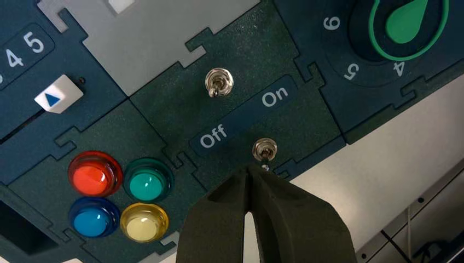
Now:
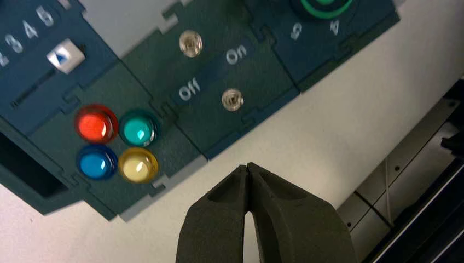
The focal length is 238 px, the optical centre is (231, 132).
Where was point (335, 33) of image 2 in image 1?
[399, 74]
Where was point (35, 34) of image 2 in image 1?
[20, 62]
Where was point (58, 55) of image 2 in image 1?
[48, 95]
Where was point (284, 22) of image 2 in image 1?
[338, 59]
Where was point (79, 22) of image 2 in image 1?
[79, 52]
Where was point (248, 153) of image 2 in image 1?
hidden
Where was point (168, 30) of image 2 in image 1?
[192, 64]
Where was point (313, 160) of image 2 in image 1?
[339, 199]
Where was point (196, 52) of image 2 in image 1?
[225, 92]
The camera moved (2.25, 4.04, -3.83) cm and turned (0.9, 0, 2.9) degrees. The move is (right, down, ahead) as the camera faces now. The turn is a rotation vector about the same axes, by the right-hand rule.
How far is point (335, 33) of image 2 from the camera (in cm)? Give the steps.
Match in image 1: (399, 74)
Lens distortion: small
With the camera's turn undone = (399, 74) rotated by (-0.9, 0, -2.9) degrees = (395, 70)
Parallax in x = 395 - 335 = 60 px
Pixels from centre = 395 - 231 = 164 px
Depth = (focal length * move right - pixels from centre * move ahead) / parallax = (238 * 2.25 - 164 * (-3.83)) / 60 = (535.5 - (-628.12)) / 60 = 1163.62 / 60 = 19.4 cm
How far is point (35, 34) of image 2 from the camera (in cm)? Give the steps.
Match in image 1: (20, 62)
Lens distortion: small
With the camera's turn undone = (20, 62) rotated by (-0.9, 0, -2.9) degrees = (18, 77)
Parallax in y = 77 - 34 = 43 px
Pixels from centre = 77 - 132 = -55 px
Depth = (focal length * move down - pixels from centre * move ahead) / parallax = (238 * 4.04 - (-55) * (-3.83)) / 43 = (961.52 - 210.65) / 43 = 750.87 / 43 = 17.5 cm
